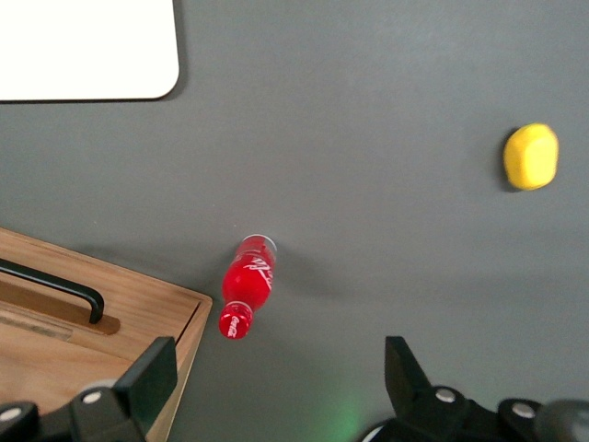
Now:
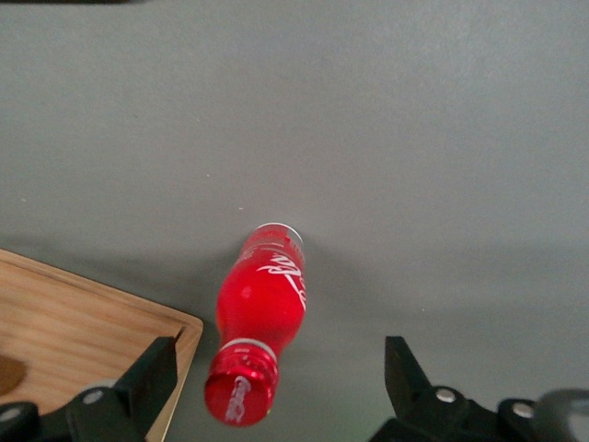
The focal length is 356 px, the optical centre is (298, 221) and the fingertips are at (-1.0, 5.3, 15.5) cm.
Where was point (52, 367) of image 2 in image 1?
[133, 322]
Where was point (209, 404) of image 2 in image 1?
[220, 329]
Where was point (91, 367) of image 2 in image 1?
[153, 323]
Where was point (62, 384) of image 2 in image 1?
[140, 330]
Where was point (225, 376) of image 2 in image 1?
[227, 316]
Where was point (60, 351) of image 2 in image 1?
[134, 314]
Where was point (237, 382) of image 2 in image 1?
[233, 318]
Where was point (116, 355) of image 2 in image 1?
[164, 317]
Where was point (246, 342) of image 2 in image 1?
[237, 302]
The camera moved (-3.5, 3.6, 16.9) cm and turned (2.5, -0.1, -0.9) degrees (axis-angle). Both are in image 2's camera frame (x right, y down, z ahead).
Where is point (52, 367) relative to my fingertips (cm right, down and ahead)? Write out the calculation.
Same point in image 1: (133, 322)
Lens distortion: small
With the camera's turn undone = (133, 322) rotated by (-2.5, 0.1, 0.9) degrees = (130, 336)
Disparity in x = 130 - 52 = 78 px
Pixels from centre = 130 - 298 = -168 px
Depth = (focal length × move right - pixels from centre × move ahead) / disparity = (356 × (-3.5) - (-168) × 16.9) / 78 = (-1246 - (-2839.2)) / 78 = 1593.2 / 78 = 20.4 cm
Right of the camera ≈ -14.3 cm
Down from the camera ≈ 8.5 cm
Offset = (right, down, depth) - fingertips = (-14.3, 8.5, 20.4) - (-1.0, 5.3, 15.5) = (-13.3, 3.2, 4.9) cm
Is that point where the fingertips would close? no
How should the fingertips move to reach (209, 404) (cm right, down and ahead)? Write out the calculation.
Same point in image 1: (220, 329)
Lens distortion: small
With the camera's turn undone = (220, 329) rotated by (-2.5, 0.1, 0.9) degrees = (218, 345)
Disparity in y = 345 - 404 = -59 px
Pixels from centre = 345 - 221 = 124 px
Depth = (focal length × move down - pixels from centre × move ahead) / disparity = (356 × 3.6 - 124 × 16.9) / (-59) = (1281.6 - 2095.6) / (-59) = -814 / (-59) = 13.8 cm
Right of the camera = (x - centre x) × depth / focal length = (209 - 298) × 13.8 / 356 = -3.5 cm
Down from the camera = (y - centre y) × depth / focal length = (404 - 221) × 13.8 / 356 = 7.1 cm
Offset = (right, down, depth) - fingertips = (-3.5, 7.1, 13.8) - (-1.0, 5.3, 15.5) = (-2.5, 1.8, -1.7) cm
Is that point where the fingertips would close? maybe
